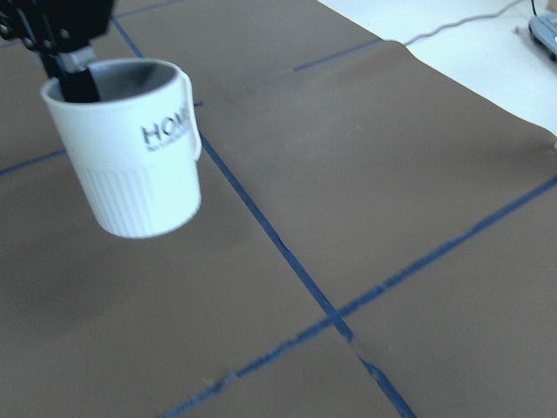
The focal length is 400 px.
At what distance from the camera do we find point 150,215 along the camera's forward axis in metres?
0.313

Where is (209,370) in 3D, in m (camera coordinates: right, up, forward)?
(-0.064, -0.148, 0.365)

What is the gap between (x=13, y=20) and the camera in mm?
265

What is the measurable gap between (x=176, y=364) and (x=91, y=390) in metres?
0.074

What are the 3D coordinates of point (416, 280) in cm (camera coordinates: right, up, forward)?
(14.7, -7.9, 43.4)

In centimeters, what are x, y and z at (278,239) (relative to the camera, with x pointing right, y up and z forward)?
(-0.1, -3.8, 48.0)

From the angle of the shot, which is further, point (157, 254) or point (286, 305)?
point (157, 254)

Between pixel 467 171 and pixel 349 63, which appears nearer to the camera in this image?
pixel 467 171

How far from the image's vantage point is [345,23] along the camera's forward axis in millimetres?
983

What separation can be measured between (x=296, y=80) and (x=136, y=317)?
21.41 inches

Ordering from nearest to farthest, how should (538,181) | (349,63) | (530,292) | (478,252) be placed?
1. (530,292)
2. (478,252)
3. (538,181)
4. (349,63)

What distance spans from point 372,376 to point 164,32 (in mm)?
900

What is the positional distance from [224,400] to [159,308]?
11.8 cm

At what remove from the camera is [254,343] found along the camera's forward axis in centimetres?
38.4

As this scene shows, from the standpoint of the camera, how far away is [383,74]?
0.790 m

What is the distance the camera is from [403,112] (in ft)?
2.247

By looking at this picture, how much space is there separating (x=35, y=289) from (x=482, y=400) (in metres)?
0.450

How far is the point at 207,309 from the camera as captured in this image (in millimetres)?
412

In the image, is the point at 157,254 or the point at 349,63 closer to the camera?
the point at 157,254

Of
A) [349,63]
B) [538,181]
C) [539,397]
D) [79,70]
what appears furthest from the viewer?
[349,63]

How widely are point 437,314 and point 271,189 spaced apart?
25.9 cm

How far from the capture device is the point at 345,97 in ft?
2.378

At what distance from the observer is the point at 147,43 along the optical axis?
0.913 m
